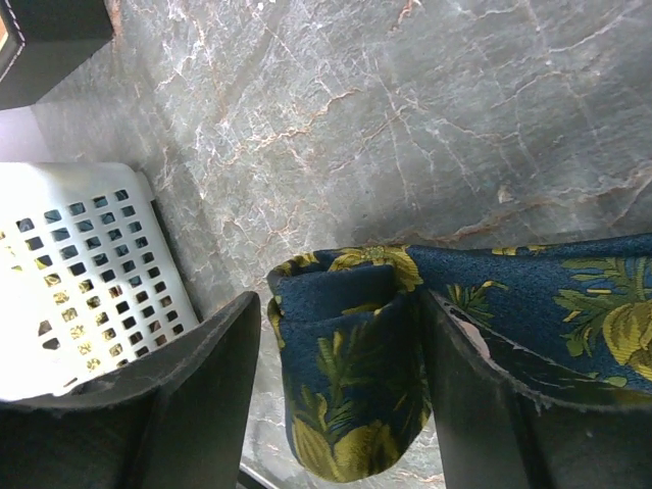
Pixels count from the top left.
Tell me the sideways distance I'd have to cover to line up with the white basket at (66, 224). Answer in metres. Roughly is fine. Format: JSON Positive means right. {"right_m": -0.15}
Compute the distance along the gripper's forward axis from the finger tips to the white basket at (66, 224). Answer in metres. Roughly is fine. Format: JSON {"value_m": 0.08}
